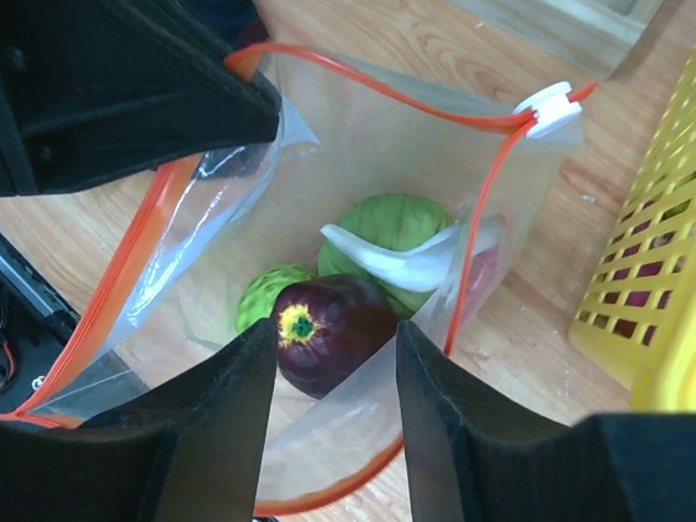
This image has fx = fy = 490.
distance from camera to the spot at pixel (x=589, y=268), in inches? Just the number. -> 14.3
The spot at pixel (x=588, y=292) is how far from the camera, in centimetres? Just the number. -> 34.5
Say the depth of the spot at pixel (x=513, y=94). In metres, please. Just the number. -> 0.385
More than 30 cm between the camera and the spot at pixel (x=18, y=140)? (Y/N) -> N
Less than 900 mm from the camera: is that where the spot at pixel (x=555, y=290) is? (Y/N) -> Y
